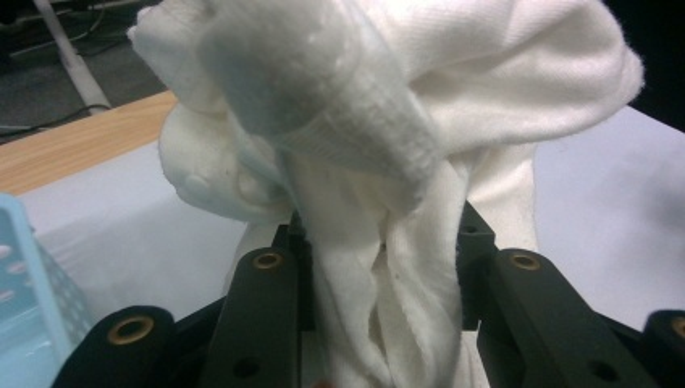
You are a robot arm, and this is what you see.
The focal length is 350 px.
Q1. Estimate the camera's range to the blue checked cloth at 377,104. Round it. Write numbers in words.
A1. blue checked cloth not found

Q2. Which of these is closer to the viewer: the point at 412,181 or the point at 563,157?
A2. the point at 412,181

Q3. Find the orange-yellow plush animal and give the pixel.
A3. not visible

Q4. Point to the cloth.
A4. 380,152

